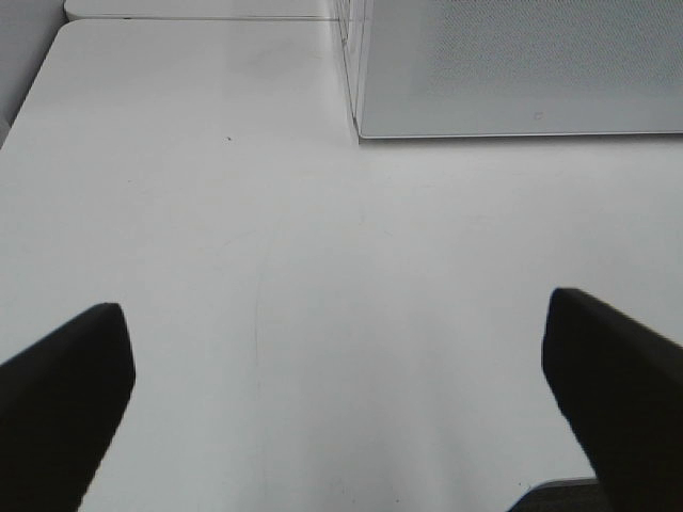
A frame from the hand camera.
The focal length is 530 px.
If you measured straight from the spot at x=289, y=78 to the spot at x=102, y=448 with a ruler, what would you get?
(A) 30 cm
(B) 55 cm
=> (B) 55 cm
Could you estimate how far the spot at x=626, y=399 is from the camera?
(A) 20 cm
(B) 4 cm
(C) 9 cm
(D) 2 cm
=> (C) 9 cm
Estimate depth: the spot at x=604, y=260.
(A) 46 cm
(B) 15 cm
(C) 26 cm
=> (A) 46 cm
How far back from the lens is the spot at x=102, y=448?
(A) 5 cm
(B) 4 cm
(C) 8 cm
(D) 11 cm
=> (D) 11 cm
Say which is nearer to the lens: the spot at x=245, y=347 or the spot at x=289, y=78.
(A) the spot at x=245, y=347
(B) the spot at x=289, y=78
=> (A) the spot at x=245, y=347
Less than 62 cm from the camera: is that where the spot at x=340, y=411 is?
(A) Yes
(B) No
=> (A) Yes
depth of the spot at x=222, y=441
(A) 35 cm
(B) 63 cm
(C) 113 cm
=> (A) 35 cm
